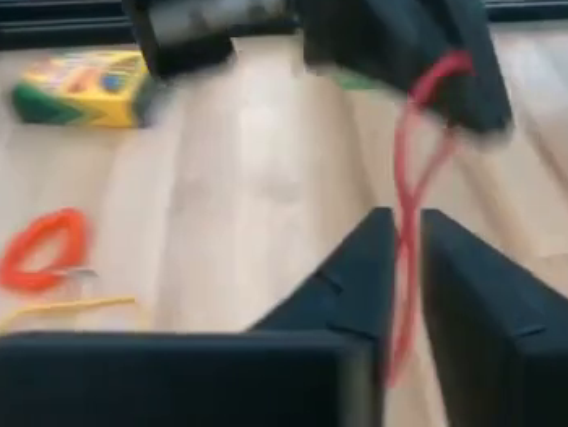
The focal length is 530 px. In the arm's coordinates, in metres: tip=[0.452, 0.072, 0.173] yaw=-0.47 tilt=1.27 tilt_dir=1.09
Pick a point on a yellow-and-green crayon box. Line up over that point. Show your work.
Yellow-and-green crayon box: pixel (85, 88)
Going straight down, the gripper lands: below the picture
Gap right in the picture ≈ -0.229 m
Gap up in the picture ≈ 0.276 m
Picture right, in the arm's axes = (cos(yaw), sin(yaw)) = (cos(-0.47), sin(-0.47)) = (0.892, -0.453)
Picture up, in the arm's axes = (-sin(yaw), cos(yaw)) = (0.453, 0.892)
Move = gap right × picture right + gap up × picture up = -0.229 × (0.892, -0.453) + 0.276 × (0.453, 0.892) = (-0.079, 0.350) m
Goal = tip + move = (0.452, 0.072) + (-0.079, 0.350) = (0.373, 0.422) m
Length of the move = √((-0.079)² + 0.350²) = 0.359 m
Lined up to begin with (within 0.02 m)? 0.359 ≥ 0.02, so no
